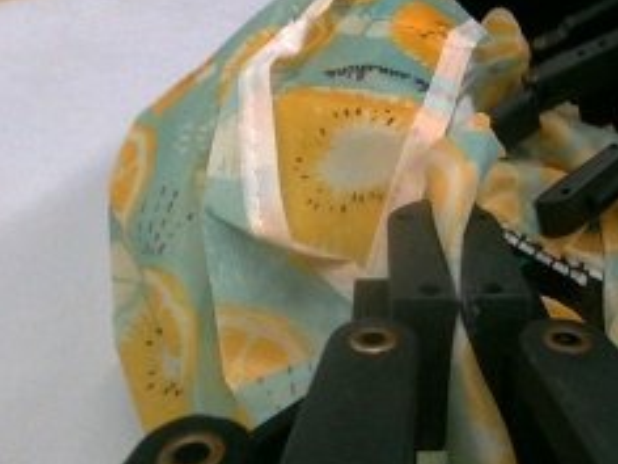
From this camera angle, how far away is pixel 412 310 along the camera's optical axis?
78mm

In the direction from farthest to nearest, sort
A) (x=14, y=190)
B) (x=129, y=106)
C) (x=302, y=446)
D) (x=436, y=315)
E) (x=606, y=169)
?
(x=129, y=106)
(x=14, y=190)
(x=606, y=169)
(x=436, y=315)
(x=302, y=446)

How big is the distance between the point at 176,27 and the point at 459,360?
41.3 cm

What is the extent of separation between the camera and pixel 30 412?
0.20 metres

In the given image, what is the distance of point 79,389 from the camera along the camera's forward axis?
0.699 ft

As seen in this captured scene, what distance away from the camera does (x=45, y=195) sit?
0.919 feet

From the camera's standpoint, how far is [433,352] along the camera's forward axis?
0.255 ft

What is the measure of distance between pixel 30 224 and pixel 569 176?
228mm

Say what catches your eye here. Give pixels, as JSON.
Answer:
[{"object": "fabric", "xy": [339, 161]}]

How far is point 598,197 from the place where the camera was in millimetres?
194

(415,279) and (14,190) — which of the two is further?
(14,190)

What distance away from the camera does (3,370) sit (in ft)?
0.70

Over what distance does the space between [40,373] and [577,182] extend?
204 mm

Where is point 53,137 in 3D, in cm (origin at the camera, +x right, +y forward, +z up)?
(-13.1, 31.1, 4.9)

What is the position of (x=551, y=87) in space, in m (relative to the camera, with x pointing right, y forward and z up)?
(0.106, 0.234, 0.063)

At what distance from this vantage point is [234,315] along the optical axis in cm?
11.9

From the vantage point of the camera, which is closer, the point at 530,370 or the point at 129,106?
the point at 530,370

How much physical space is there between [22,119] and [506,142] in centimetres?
24.9
